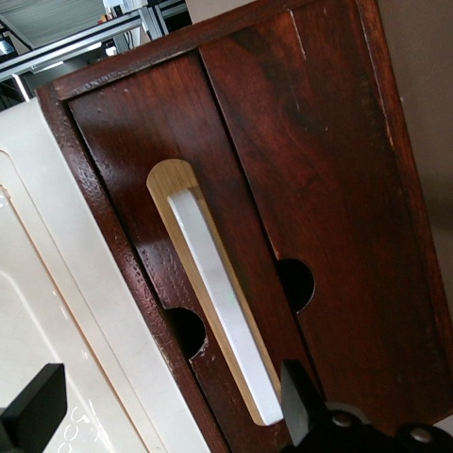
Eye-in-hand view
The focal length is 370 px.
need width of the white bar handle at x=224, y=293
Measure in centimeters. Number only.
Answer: 1.4
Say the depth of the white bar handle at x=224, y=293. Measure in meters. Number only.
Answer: 0.210
